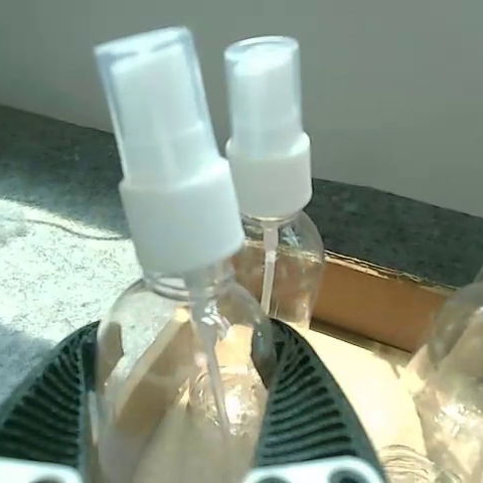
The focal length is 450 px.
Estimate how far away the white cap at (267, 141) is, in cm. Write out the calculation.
Physical span ≈ 4.4 cm
Edge pixels: (263, 38), (271, 216)
Apparent span = sqrt((271 - 263)^2 + (216 - 38)^2) = 178 px
Distance from the camera = focal length * physical span / apparent span = 450 * 4.4 / 178 = 11.1 cm
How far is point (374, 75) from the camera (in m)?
0.29
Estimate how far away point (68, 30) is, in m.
0.37
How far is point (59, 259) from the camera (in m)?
0.26
